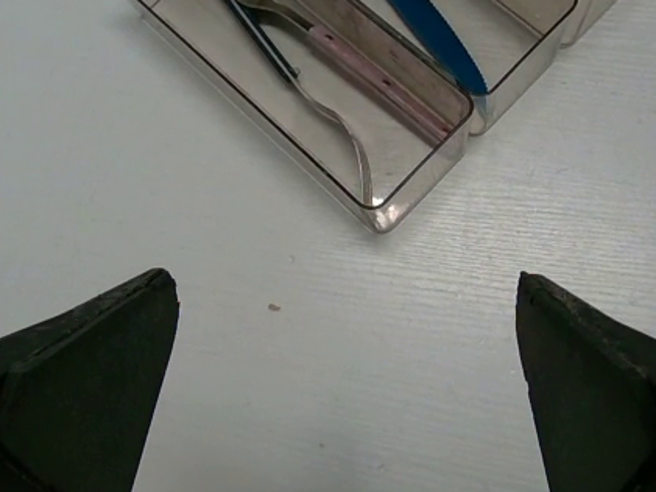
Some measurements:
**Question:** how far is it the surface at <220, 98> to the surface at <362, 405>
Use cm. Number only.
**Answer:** 20.5

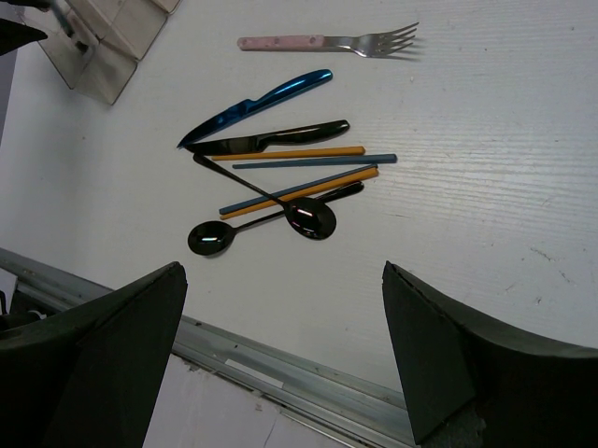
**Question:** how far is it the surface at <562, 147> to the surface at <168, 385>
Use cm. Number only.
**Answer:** 47.0

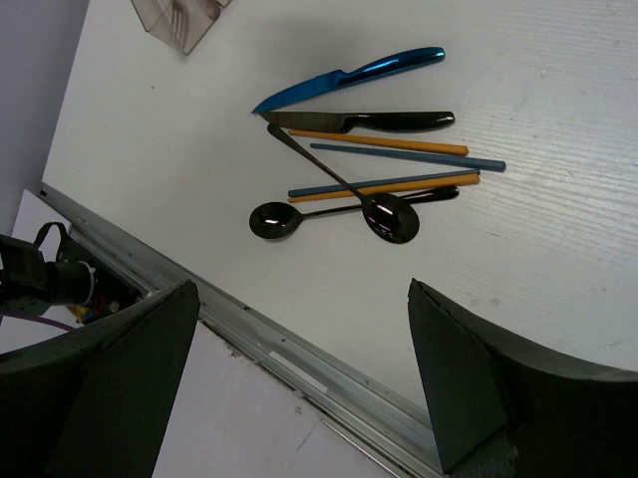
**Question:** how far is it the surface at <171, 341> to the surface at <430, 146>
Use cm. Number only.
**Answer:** 28.1

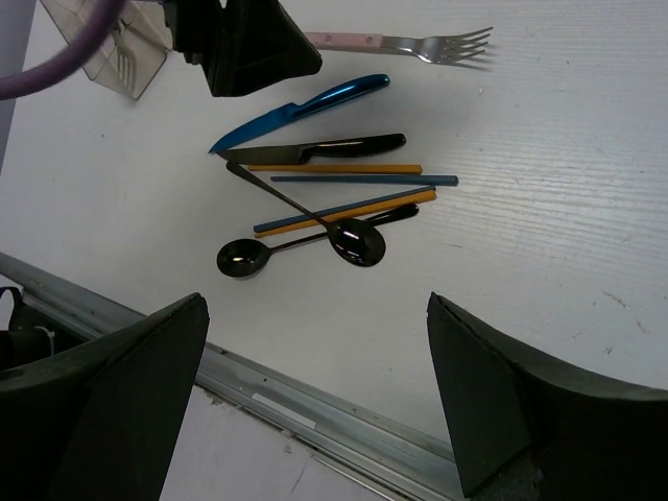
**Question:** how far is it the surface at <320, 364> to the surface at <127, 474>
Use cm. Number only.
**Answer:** 29.6

